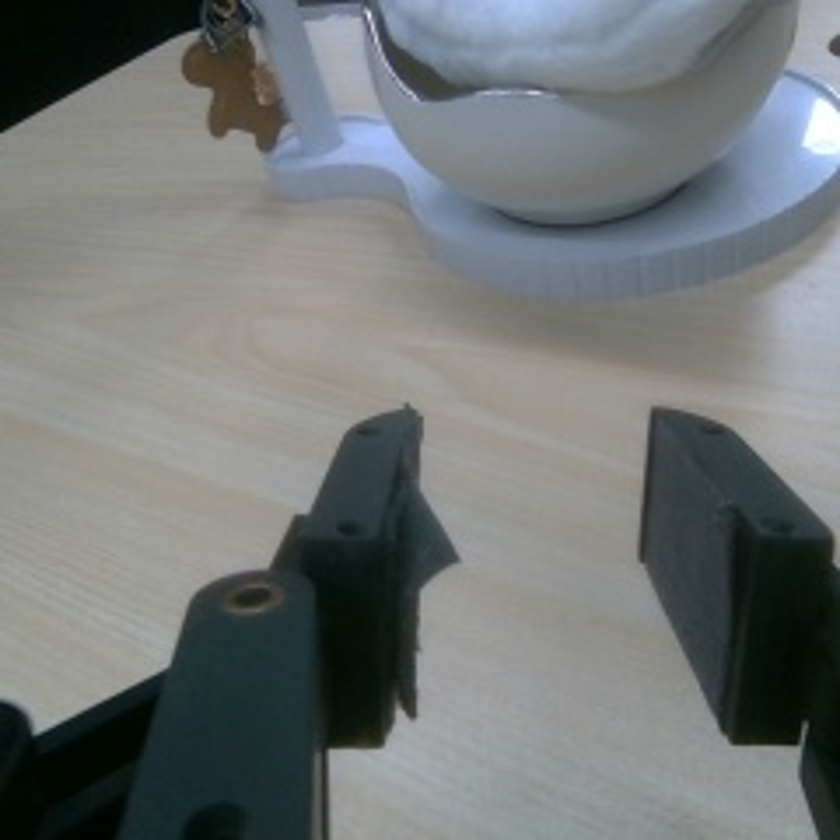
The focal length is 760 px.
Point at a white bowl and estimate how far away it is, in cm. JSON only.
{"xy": [565, 159], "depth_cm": 21.3}
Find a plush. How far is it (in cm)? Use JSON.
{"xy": [561, 43], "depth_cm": 18.5}
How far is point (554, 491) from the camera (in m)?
0.20
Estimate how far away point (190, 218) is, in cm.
36.2
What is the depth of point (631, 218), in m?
0.25
